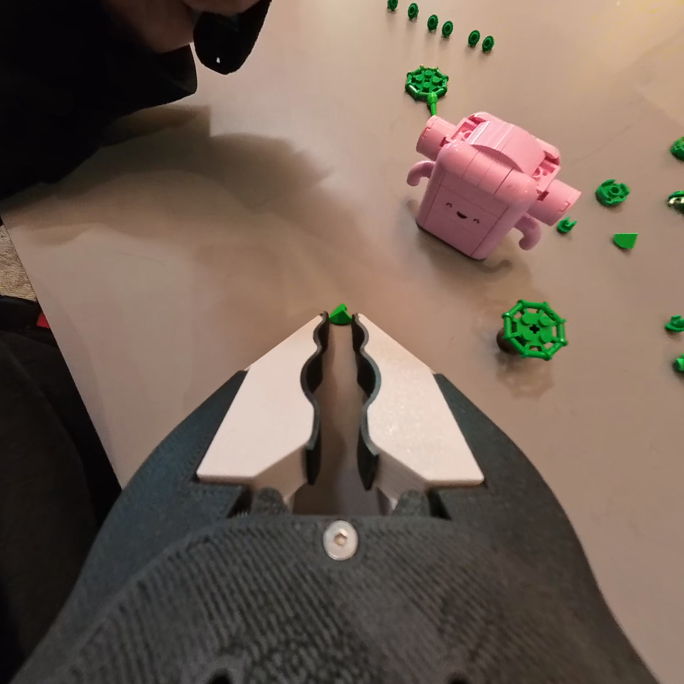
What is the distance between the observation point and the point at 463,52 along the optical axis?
0.681 feet

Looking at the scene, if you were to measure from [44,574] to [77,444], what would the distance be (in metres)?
0.056

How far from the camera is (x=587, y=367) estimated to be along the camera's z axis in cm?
14.7

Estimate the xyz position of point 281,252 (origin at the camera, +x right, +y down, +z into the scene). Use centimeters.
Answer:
(-3.5, -5.3, 16.8)

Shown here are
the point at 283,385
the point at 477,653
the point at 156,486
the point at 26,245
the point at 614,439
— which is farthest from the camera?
the point at 26,245

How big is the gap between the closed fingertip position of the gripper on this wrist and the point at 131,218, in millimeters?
144

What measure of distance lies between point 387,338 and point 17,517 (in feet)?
0.498

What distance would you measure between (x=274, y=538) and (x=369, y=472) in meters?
0.033

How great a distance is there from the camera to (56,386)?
0.495 feet

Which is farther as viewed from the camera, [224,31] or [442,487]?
[224,31]

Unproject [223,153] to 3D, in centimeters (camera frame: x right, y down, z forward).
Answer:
(-7.7, -12.4, 18.8)

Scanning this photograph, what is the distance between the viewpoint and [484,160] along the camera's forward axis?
12.2 centimetres

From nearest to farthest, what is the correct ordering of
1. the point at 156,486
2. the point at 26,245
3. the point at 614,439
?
the point at 156,486, the point at 614,439, the point at 26,245

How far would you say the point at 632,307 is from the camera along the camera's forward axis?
0.508 feet

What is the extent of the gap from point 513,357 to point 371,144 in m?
0.159

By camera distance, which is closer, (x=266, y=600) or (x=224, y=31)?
(x=266, y=600)

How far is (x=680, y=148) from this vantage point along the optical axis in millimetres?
176

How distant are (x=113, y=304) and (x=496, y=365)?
8.31 inches

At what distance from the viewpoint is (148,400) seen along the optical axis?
14.7 cm

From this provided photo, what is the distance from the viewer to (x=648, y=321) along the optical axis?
0.501 ft

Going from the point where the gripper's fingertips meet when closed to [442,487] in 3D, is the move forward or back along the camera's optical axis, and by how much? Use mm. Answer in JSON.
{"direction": "back", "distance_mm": 90}

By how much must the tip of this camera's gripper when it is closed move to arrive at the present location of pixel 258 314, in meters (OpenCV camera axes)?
(-0.046, -0.001, 0.006)

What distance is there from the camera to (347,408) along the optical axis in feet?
0.473

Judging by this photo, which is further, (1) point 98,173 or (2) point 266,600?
(1) point 98,173

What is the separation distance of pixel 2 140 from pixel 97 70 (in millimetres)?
66

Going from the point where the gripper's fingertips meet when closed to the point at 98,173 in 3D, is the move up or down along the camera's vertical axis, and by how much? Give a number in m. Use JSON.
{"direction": "up", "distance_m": 0.094}

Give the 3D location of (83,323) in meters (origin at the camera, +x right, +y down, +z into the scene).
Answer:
(-0.143, -0.010, 0.159)
